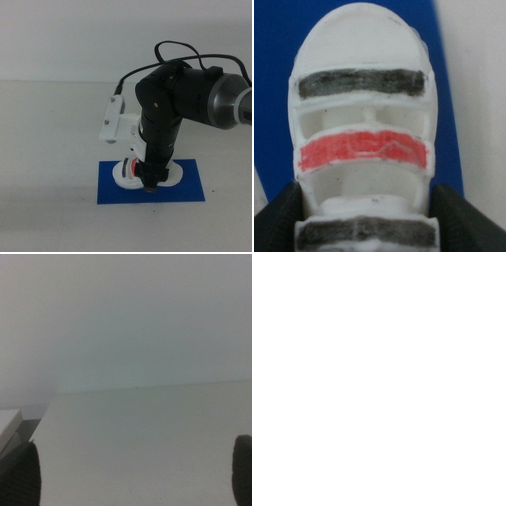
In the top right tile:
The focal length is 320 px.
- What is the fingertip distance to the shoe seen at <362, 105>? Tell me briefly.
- The shoe seen at <362, 105> is located 4.6cm from the end effector's fingertips.
